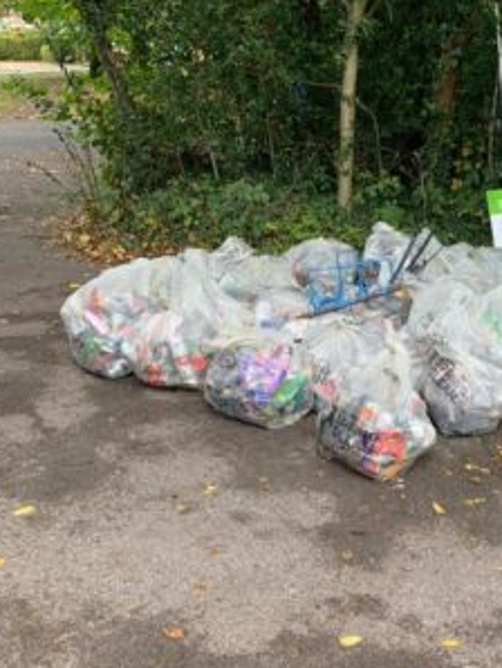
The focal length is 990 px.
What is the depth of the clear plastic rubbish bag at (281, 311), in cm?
492.2
